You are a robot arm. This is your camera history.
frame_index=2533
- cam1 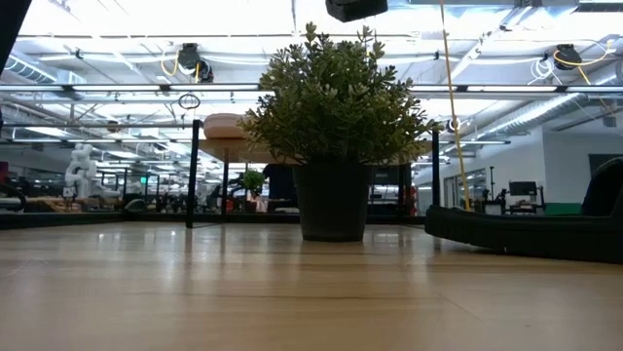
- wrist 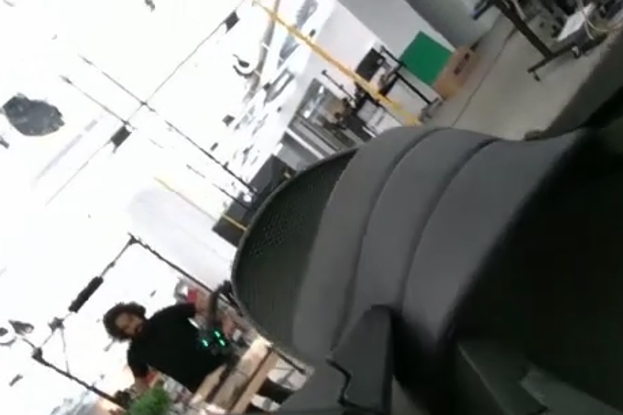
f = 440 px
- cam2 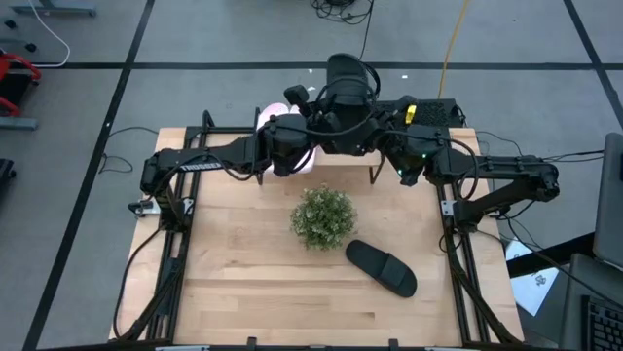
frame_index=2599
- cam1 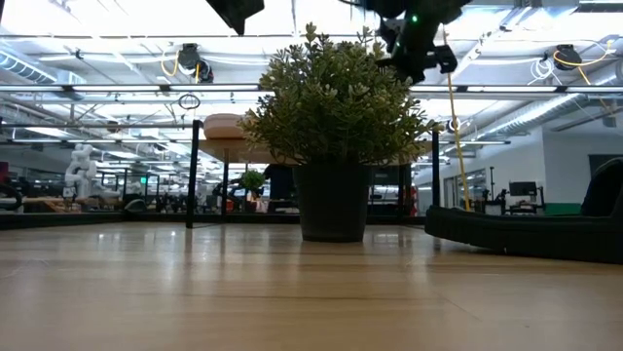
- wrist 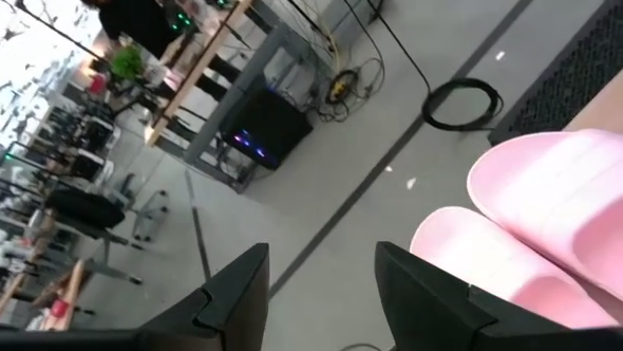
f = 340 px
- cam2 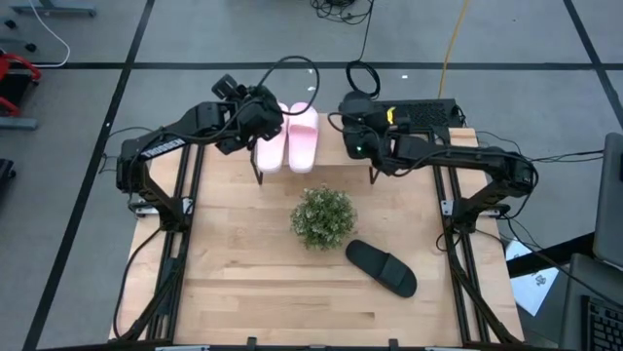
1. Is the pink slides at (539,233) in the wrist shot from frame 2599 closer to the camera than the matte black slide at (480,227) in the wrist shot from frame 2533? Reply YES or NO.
NO
